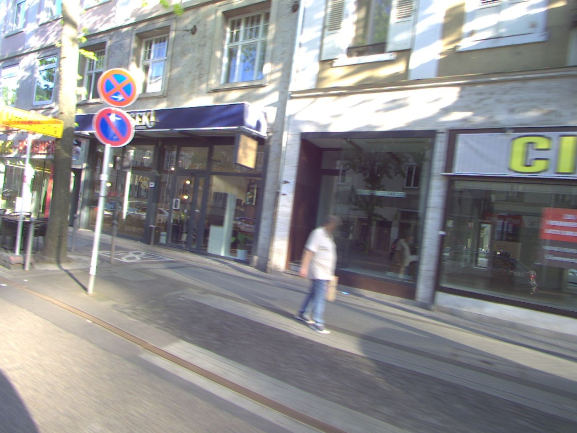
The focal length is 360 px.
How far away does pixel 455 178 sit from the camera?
7.08 m

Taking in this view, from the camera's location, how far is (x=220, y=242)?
10545mm

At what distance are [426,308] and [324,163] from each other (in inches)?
193

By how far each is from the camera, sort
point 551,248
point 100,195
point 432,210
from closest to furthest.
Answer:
point 551,248, point 432,210, point 100,195

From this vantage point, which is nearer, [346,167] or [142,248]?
[142,248]

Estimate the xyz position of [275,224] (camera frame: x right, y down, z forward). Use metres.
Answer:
(-0.33, 0.19, 9.13)

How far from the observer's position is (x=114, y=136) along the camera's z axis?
5.64 meters

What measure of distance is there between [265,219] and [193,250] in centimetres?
454

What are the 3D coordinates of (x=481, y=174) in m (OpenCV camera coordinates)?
(3.62, -0.77, 6.82)

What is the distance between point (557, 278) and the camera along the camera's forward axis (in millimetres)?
11220

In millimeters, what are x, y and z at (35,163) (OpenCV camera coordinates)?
(-12361, -2484, 17144)

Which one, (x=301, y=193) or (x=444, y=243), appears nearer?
(x=444, y=243)

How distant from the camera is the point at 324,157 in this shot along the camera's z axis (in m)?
10.4

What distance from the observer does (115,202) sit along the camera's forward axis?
48.8ft

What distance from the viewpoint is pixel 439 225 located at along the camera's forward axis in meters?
7.26

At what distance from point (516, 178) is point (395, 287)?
297 cm

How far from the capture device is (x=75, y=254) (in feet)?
28.9

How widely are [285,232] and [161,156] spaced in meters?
5.75

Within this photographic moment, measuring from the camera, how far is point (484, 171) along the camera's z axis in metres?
6.78

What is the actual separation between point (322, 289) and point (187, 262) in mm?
5594

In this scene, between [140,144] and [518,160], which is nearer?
[518,160]

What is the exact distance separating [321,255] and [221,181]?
14.1 m

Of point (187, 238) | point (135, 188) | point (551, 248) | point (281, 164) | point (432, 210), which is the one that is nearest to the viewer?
point (551, 248)
